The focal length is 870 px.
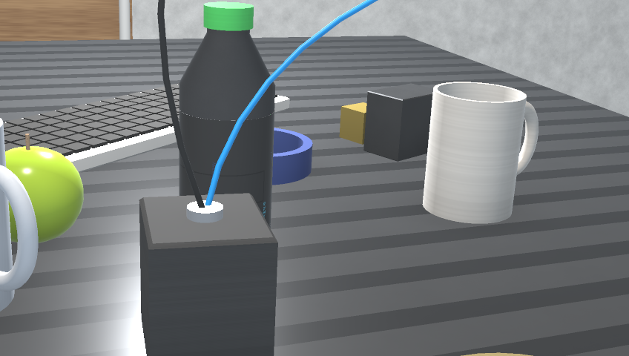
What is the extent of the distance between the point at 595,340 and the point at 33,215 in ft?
1.004

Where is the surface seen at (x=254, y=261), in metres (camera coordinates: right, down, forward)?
(-0.028, 0.039, 0.403)

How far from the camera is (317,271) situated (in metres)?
0.544

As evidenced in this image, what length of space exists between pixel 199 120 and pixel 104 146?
0.237 metres

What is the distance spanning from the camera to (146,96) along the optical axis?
892 mm

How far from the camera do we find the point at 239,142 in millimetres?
520

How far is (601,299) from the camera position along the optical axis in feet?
1.722

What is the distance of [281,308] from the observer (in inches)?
19.39

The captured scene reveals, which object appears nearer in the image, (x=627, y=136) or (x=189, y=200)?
(x=189, y=200)

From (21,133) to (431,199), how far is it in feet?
1.163

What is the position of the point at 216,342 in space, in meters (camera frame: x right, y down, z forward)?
(-0.046, 0.078, 0.412)

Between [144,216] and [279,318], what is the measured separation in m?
0.104

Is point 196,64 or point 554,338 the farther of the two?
point 196,64

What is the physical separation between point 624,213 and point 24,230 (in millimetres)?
454

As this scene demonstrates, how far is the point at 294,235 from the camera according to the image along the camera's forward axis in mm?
598

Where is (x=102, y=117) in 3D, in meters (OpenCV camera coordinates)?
(-0.197, -0.056, 0.806)

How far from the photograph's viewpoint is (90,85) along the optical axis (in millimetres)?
1003

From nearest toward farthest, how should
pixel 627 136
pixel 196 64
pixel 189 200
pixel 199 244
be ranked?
pixel 199 244 → pixel 189 200 → pixel 196 64 → pixel 627 136

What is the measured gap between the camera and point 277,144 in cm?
76.8

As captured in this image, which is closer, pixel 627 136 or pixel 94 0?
pixel 627 136

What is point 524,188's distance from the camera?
2.368 ft

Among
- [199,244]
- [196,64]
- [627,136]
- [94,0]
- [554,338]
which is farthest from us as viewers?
[94,0]

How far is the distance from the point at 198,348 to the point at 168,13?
256.7cm
